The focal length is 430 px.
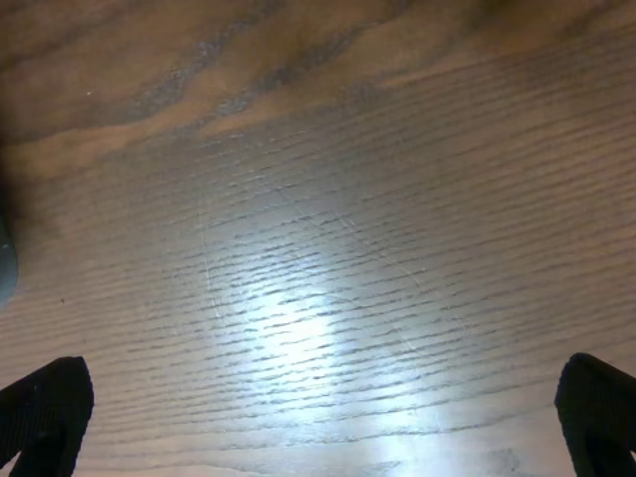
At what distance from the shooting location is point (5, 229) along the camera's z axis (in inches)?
8.07

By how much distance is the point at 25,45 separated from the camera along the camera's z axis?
0.177 metres

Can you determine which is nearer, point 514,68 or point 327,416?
point 514,68

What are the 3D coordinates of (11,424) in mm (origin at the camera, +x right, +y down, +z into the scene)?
(-50, 31, 71)

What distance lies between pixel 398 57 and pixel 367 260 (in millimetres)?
83

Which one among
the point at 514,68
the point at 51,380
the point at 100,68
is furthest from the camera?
the point at 100,68

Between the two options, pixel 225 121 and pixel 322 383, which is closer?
pixel 225 121

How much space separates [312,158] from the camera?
0.177 m

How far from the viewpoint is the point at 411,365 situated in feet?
0.663

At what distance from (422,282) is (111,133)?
0.487 feet

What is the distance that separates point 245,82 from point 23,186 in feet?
0.381

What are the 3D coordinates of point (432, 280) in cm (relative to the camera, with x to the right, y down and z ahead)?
(5.0, 1.8, 18.7)

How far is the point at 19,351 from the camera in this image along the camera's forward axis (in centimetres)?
23.0

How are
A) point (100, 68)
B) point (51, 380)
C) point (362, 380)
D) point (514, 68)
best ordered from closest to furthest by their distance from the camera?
point (51, 380) < point (514, 68) < point (100, 68) < point (362, 380)

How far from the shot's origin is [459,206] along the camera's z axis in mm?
175

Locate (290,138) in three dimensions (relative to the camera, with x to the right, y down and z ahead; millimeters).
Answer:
(-11, -41, 175)

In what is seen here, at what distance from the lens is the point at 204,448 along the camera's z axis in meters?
0.235

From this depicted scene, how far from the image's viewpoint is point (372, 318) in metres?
0.197

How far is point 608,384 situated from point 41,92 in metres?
0.219

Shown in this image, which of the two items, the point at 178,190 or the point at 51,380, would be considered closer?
the point at 51,380

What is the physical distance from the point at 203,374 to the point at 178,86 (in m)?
0.138

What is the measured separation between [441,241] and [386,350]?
0.193 feet

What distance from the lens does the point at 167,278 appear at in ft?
0.669
